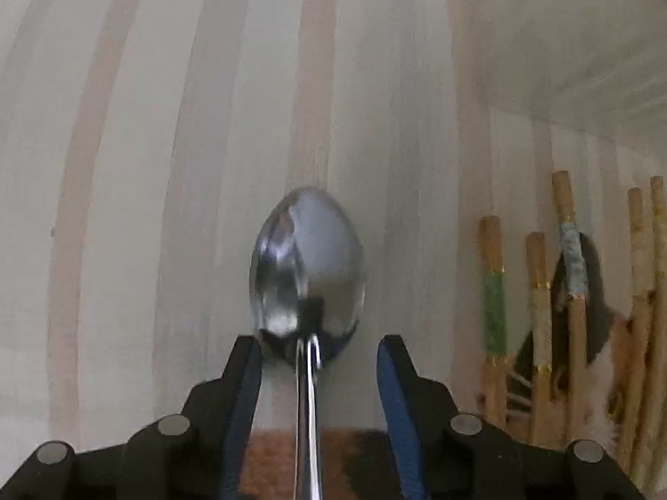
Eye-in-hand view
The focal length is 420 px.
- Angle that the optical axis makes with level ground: 78°
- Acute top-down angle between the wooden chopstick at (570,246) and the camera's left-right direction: 86°
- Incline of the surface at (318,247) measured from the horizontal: 11°
